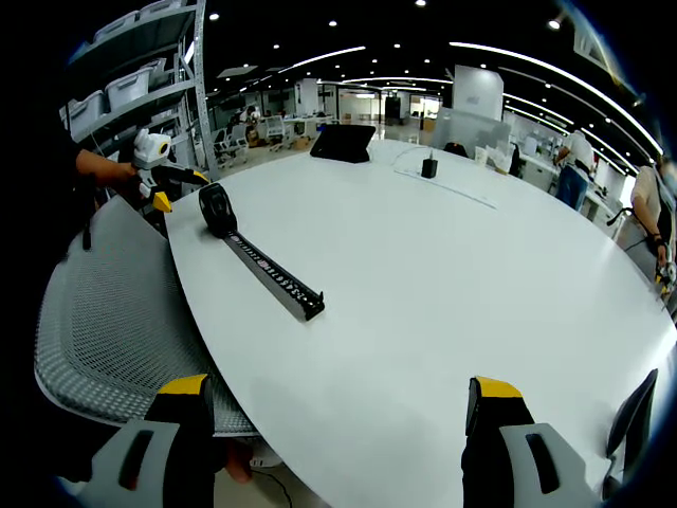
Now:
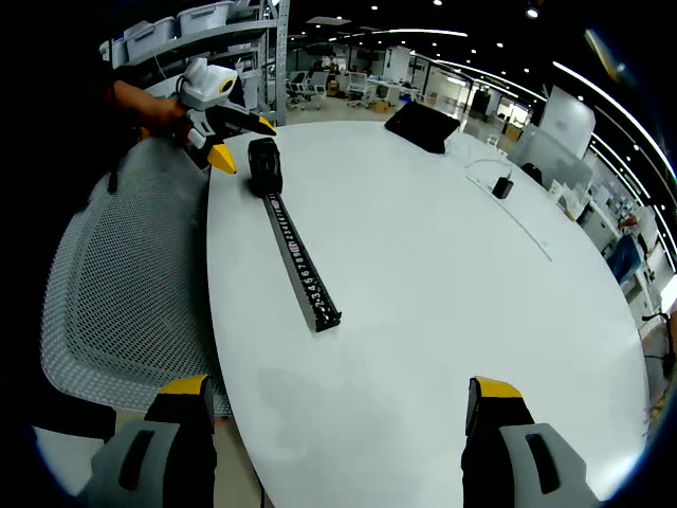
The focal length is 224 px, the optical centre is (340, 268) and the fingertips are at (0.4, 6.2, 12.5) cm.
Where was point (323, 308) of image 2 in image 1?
[305, 298]
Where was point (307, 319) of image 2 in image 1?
[292, 311]
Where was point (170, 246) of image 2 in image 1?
[148, 286]
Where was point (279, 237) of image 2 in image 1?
[247, 260]
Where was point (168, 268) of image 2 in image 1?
[150, 303]
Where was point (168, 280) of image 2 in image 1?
[153, 315]
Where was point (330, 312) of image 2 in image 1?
[313, 298]
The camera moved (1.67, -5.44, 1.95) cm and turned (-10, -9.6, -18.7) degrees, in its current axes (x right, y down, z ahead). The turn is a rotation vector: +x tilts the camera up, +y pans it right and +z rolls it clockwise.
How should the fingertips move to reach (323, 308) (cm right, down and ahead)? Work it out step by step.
Match in image 1: (305, 298)
Lens distortion: small
With the camera's turn undone = (305, 298) rotated by (10, 9.6, 18.7) degrees = (341, 253)
Shift in y = 253 - 308 = -55 px
Pixels from centre = 253 - 268 = -15 px
Depth = (focal length * move down - pixels from centre * move ahead) / shift = (224 * (-5.44) - (-15) * 1.95) / (-55) = (-1218.56 - (-29.25)) / (-55) = -1189.31 / (-55) = 21.6 cm
Right of the camera: about -1.7 cm
Down from the camera: about 4.0 cm
From the fingertips = (right, down, depth) - fingertips = (-1.7, 4.0, 21.6) - (0.4, 6.2, 12.5) = (-2.1, -2.2, 9.1) cm
Between the fingers? no
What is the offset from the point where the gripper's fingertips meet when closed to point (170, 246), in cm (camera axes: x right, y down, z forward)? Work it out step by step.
Match in image 1: (148, 286)
Lens distortion: too large to triangulate
Depth: about 22.7 cm
Right of the camera: about -21.8 cm
Down from the camera: about -2.8 cm
From the fingertips = (right, down, depth) - fingertips = (-21.8, -2.8, 22.7) - (0.4, 6.2, 12.5) = (-22.2, -9.0, 10.2) cm
Between the fingers? no
